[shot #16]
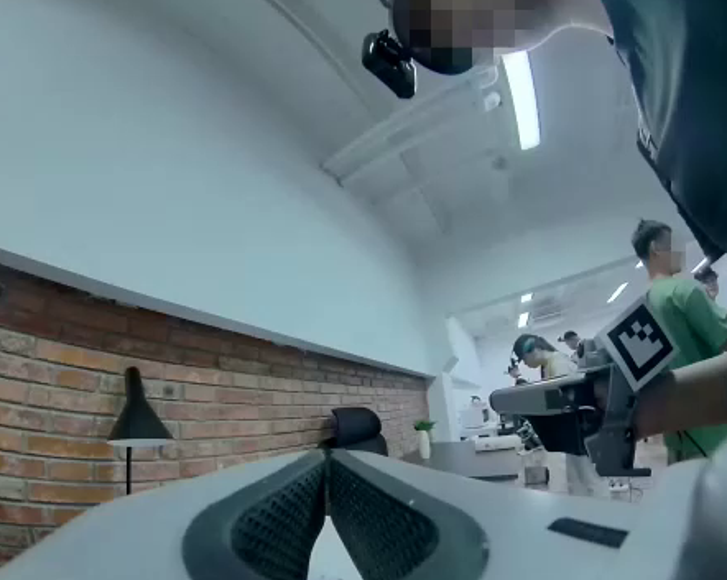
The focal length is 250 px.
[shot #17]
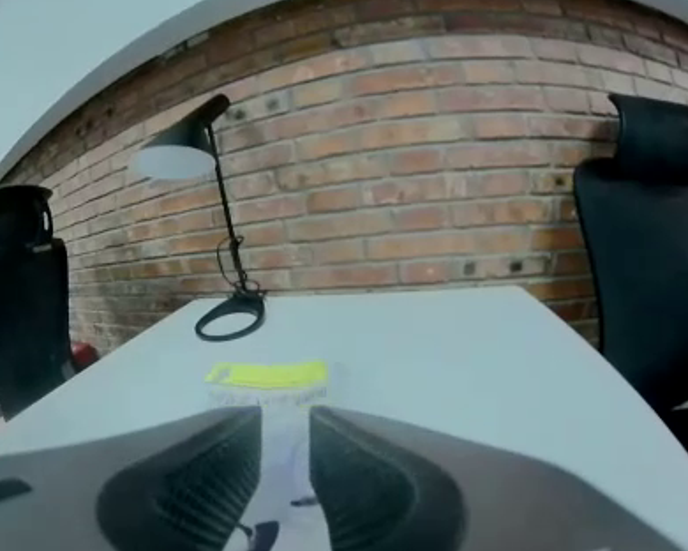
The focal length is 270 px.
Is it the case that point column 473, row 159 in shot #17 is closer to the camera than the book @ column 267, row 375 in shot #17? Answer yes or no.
no

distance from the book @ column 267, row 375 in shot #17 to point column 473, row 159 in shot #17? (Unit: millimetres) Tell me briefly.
Close to 563mm.

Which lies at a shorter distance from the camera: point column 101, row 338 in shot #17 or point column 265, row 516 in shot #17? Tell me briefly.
Point column 265, row 516 in shot #17, by the look of it.

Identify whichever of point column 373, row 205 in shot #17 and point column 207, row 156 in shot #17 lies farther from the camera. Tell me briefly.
Point column 373, row 205 in shot #17, by depth.

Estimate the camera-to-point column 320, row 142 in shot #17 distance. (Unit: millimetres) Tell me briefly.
Estimated at 546mm.

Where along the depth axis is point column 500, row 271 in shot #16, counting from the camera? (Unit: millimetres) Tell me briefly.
Roughly 2826mm from the viewpoint.

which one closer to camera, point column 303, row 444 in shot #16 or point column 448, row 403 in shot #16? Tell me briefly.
Point column 303, row 444 in shot #16 sits closer.

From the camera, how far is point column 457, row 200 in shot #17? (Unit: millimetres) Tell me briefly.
Roughly 556mm.

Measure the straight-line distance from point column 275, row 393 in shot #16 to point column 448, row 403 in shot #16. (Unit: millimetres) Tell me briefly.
It comes to 2243mm.

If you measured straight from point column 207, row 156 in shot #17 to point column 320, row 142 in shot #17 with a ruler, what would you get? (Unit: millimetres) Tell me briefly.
roughly 265mm

